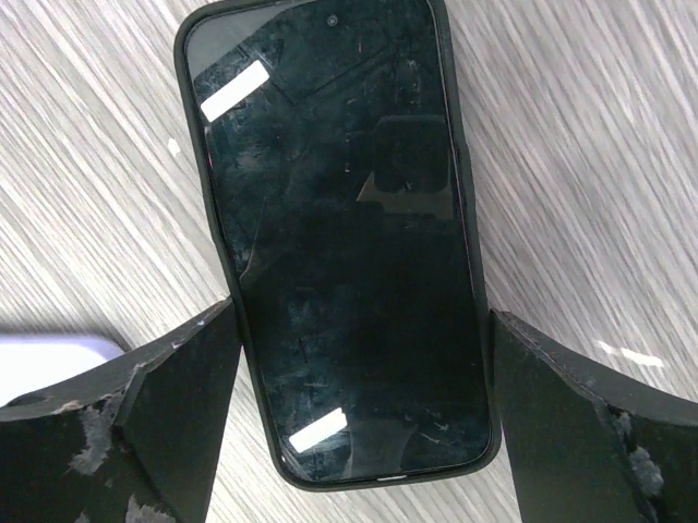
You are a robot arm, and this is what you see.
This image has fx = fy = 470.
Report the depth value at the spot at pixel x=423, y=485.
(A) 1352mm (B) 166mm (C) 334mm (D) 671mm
(B)
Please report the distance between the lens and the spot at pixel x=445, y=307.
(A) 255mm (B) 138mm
(B)
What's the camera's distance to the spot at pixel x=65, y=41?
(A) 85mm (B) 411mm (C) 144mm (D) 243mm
(C)
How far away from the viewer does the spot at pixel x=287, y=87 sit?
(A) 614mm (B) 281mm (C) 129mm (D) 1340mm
(C)
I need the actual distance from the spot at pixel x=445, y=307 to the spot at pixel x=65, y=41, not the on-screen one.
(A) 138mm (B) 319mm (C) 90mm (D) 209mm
(A)
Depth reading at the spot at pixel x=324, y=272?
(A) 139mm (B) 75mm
(A)
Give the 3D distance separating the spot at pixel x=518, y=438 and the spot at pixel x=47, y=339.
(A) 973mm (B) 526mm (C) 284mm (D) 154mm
(D)
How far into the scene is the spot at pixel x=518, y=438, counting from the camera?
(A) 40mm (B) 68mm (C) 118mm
(C)
